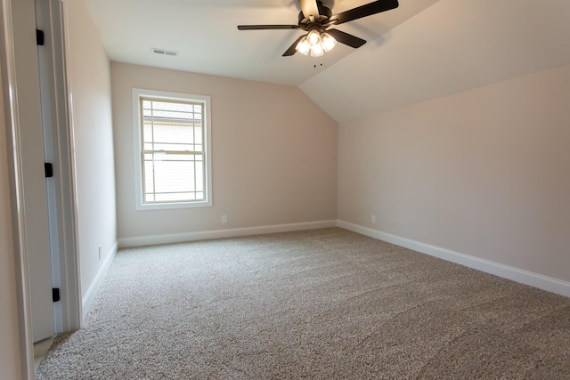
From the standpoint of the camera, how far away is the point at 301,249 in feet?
12.5

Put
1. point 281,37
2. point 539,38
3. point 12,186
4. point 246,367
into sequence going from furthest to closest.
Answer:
point 281,37, point 539,38, point 246,367, point 12,186

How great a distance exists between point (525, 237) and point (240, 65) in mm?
4054

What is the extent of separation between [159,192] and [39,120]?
2553mm

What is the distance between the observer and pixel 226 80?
171 inches

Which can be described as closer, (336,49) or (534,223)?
(534,223)

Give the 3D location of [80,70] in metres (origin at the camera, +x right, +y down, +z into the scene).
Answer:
(-1.74, -1.02, 2.24)

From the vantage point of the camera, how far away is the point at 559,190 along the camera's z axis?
8.05 feet

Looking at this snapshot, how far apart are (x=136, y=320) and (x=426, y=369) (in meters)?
2.03

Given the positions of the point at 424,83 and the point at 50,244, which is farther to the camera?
the point at 424,83

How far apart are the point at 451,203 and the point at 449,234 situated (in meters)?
0.40

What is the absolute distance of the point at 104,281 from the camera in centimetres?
271

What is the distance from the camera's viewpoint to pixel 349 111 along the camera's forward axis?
472cm

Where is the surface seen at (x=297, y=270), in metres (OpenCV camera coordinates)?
(0.15, 0.93, 3.02)

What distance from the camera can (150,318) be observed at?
2.07 m

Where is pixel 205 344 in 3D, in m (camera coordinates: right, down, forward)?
(-0.53, 1.02, 1.74)

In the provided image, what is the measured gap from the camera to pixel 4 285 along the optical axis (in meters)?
1.02

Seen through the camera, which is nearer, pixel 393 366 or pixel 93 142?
pixel 393 366

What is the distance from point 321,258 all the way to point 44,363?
268 centimetres

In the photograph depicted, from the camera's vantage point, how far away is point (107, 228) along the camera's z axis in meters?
3.14

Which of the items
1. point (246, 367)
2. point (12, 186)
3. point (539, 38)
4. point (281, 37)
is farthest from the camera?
point (281, 37)

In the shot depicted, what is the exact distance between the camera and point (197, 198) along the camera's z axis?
14.5ft

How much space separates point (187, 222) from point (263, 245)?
4.26 feet
